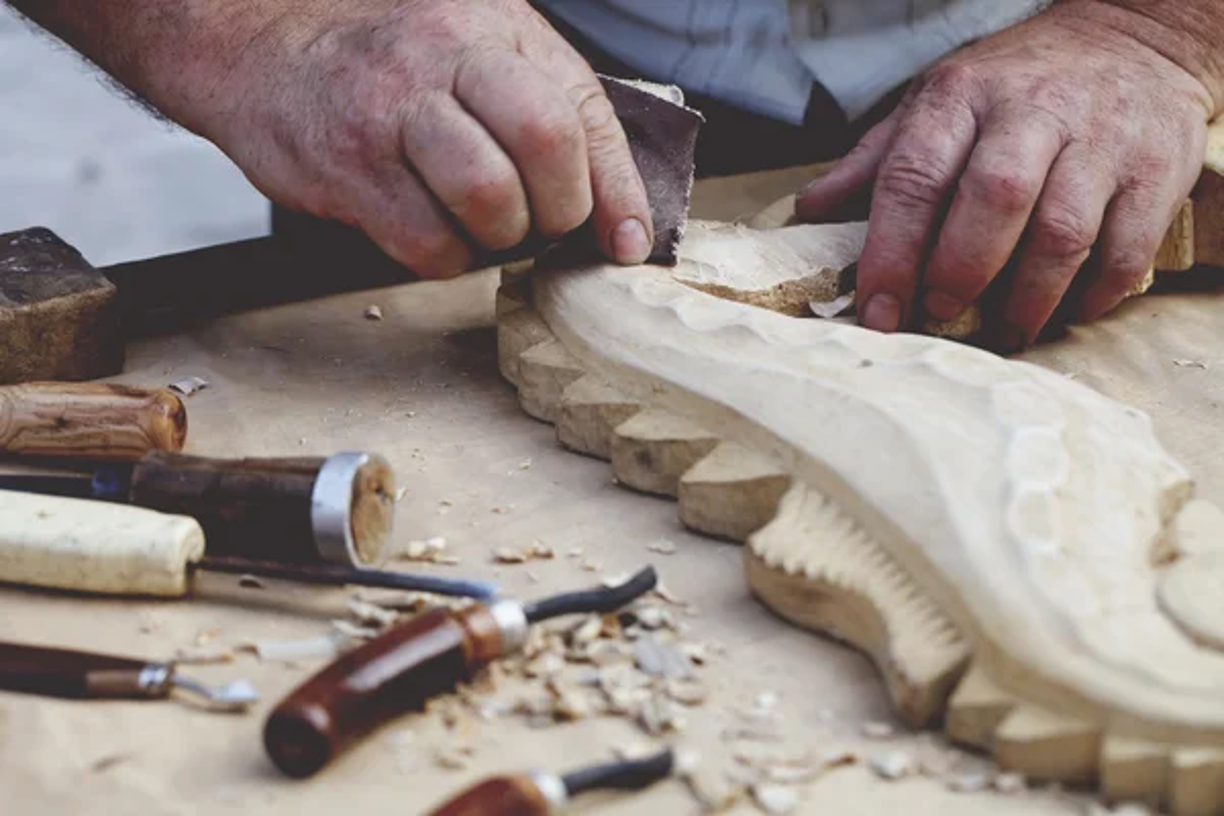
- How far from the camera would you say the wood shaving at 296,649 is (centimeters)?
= 78.8
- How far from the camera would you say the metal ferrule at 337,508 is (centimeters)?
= 79.2
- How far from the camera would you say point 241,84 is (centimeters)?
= 98.5
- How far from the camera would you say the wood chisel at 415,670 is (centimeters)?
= 73.7
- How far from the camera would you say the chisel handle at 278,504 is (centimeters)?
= 80.3
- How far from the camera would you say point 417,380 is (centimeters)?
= 100.4
